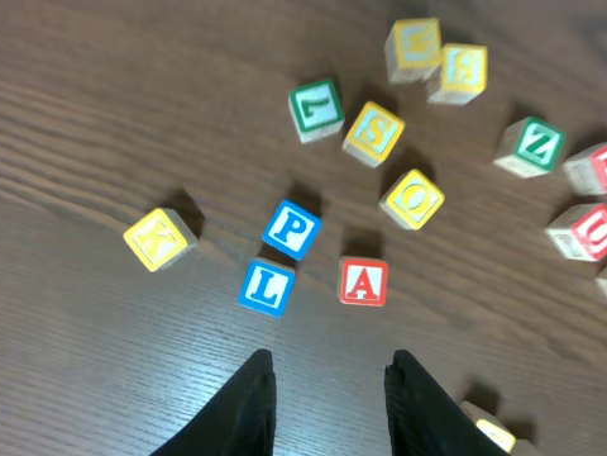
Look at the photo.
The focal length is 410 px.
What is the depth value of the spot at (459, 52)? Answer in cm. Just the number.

26.8

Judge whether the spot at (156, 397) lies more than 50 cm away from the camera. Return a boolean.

False

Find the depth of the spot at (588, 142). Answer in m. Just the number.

0.300

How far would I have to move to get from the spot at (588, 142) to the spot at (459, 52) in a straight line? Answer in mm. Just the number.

129

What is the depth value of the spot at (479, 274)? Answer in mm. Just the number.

299

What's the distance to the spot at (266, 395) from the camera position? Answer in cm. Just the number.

8.5

